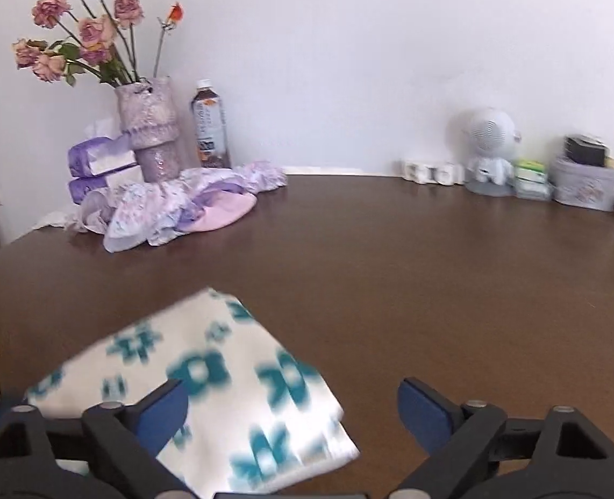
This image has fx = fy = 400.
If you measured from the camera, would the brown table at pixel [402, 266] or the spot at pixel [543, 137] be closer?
The brown table at pixel [402, 266] is the nearer one.
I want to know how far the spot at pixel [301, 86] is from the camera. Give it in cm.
Maybe 71.4 centimeters.
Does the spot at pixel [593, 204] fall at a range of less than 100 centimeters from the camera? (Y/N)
Y.
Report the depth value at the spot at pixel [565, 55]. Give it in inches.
The camera is 19.2 inches from the spot at pixel [565, 55].
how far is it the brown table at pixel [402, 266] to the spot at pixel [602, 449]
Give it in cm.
Around 33.8 centimeters.
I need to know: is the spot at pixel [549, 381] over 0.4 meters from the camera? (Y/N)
N.
